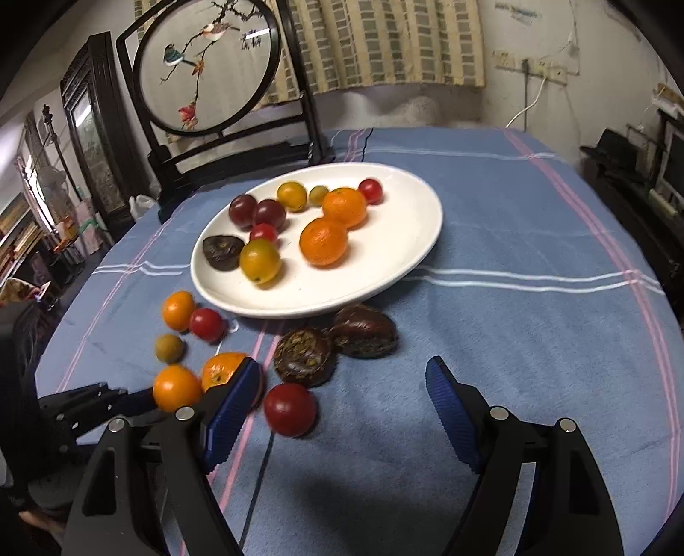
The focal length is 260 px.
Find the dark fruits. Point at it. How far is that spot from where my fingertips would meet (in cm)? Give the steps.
Where the fingertips would meet: at (345, 363), depth ~ 12.9 cm
Dark fruits: at (305, 356), depth ~ 16.3 cm
Ahead = object depth - fingertip depth = 16.3 - 12.9 = 3.4 cm
Right of the fingertips ~ -2.6 cm
Down from the fingertips ~ 0.5 cm
Distance = sqrt(ahead**2 + right**2 + down**2) = sqrt(3.4**2 + (-2.6)**2 + 0.5**2) = 4.3 cm
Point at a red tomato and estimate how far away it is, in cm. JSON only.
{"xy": [290, 409], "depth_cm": 13.3}
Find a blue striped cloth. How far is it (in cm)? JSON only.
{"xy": [534, 342], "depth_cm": 15.1}
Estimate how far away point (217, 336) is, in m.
0.20
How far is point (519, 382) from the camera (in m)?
0.14
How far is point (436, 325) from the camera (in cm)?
18.0
